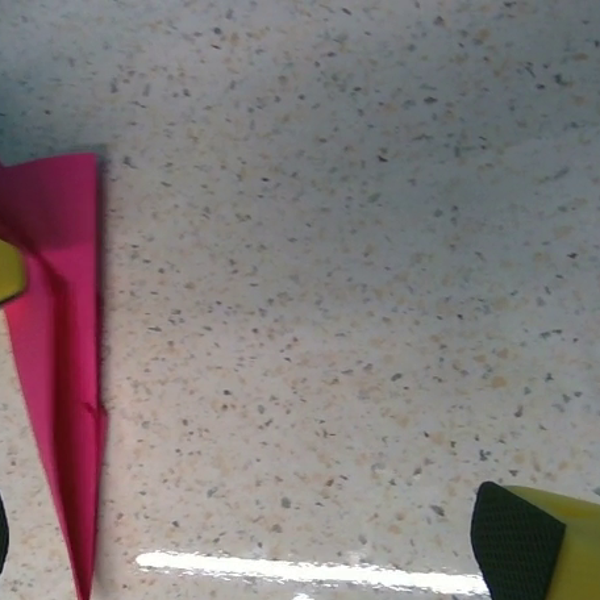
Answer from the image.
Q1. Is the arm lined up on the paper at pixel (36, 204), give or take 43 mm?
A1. no

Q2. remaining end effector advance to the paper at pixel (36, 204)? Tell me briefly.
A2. Approximately 151 mm.

